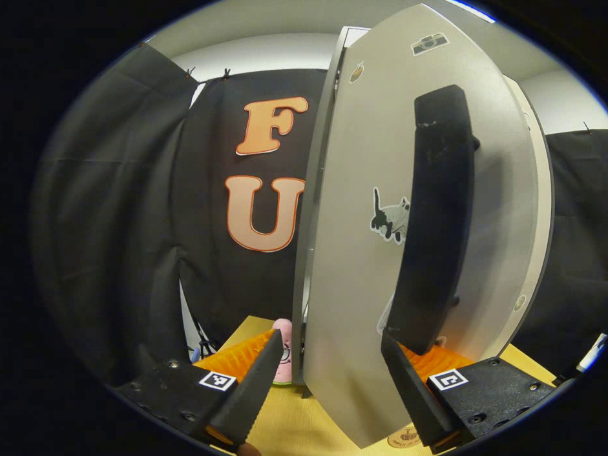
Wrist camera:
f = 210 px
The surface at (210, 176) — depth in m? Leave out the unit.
0.743
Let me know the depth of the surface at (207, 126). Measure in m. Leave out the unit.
0.729
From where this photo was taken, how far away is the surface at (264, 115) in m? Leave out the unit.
0.713
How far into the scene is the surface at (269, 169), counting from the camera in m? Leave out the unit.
0.713
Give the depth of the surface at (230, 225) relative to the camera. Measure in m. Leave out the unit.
0.749
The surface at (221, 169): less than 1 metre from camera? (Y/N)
Y
